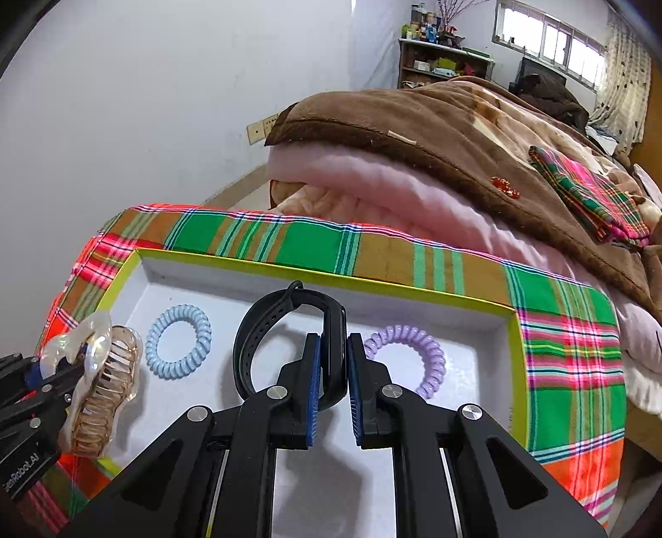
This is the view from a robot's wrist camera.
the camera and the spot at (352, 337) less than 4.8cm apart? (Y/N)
N.
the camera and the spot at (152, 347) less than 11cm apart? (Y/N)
N.
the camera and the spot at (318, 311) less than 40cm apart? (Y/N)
Y.
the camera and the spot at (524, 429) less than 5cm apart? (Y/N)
N.
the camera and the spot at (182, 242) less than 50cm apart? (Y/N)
Y.
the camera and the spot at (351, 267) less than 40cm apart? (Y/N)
Y.
